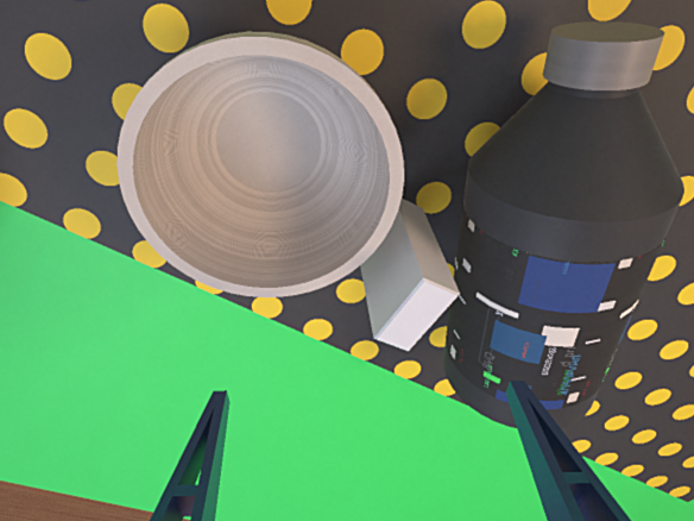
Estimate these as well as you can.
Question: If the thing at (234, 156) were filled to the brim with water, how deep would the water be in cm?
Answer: 3.9cm

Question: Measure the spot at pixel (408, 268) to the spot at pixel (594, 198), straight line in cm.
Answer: 6.3cm

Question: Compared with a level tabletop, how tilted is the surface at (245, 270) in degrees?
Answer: 83 degrees

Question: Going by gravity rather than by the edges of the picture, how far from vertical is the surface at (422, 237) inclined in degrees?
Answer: 0 degrees

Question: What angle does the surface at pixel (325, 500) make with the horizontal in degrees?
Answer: 0 degrees

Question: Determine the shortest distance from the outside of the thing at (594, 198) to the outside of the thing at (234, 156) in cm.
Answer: 2.6cm

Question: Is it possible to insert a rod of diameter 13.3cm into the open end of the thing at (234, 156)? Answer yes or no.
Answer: no

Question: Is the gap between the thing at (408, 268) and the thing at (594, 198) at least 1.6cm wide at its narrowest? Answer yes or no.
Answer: no

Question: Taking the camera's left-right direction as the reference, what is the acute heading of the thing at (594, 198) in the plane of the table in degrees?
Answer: 88 degrees

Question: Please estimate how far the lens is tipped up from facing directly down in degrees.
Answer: 36 degrees

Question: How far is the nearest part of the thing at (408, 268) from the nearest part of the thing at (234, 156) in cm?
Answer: 1.1cm

